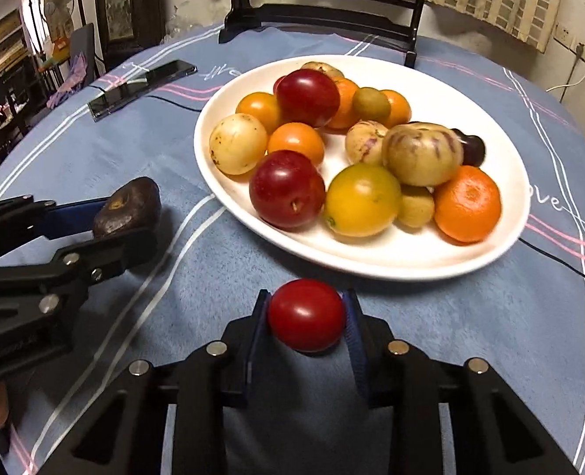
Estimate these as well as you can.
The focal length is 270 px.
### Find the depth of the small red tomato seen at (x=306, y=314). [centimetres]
10.0

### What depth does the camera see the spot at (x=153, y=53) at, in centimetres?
34.6

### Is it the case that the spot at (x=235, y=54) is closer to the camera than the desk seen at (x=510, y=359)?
no

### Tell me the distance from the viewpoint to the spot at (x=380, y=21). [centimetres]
34.1

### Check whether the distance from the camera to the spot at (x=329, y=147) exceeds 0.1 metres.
yes

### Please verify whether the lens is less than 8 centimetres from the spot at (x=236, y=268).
no

